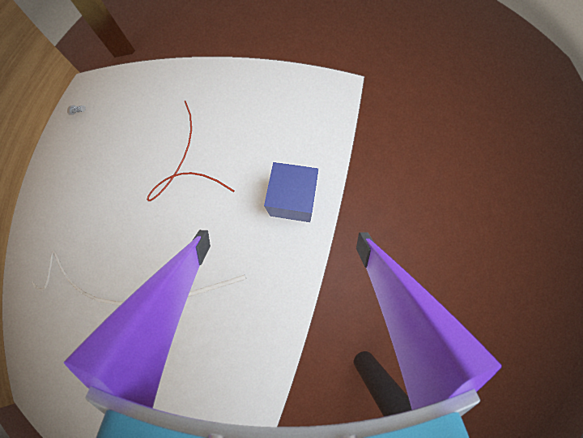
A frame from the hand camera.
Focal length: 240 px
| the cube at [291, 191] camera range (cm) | 26 |
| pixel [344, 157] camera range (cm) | 32 |
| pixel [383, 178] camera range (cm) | 104 |
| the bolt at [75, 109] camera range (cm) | 36 |
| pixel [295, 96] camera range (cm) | 35 |
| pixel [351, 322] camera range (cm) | 92 |
